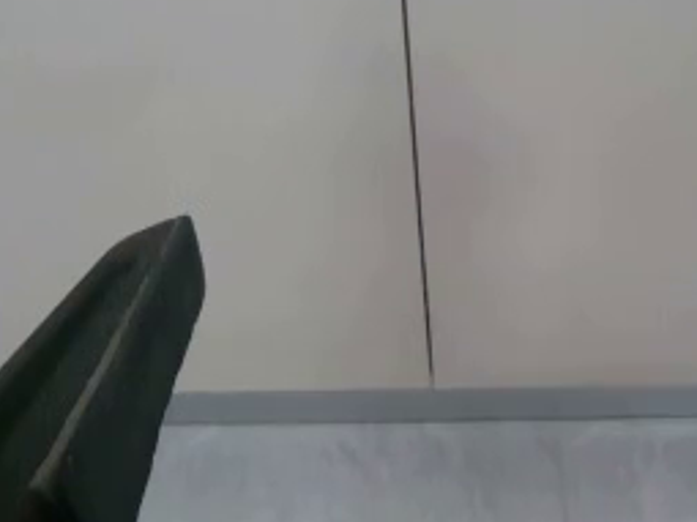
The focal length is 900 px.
Query: Find the distance between pixel <662, 452> and pixel <586, 383>. (Unit: metres)
Result: Close to 0.143 m.
Query: Pixel <220, 364> is how far from the camera? (Unit: metres)
Result: Depth: 0.863 m.
Query: Say which is more distant from the camera: pixel <662, 452> or pixel <561, 45>.
Result: Pixel <662, 452> lies farther out.
Query: Need the farther of pixel <53, 97> and pixel <255, 362> from the camera.
Result: Probably pixel <255, 362>.
Query: Pixel <586, 383> or pixel <206, 154>, which one's closer?
Result: Closer: pixel <206, 154>
Query: How far is pixel <53, 97> located from pixel <220, 364>? (Unit: metres)
Result: roughly 0.303 m
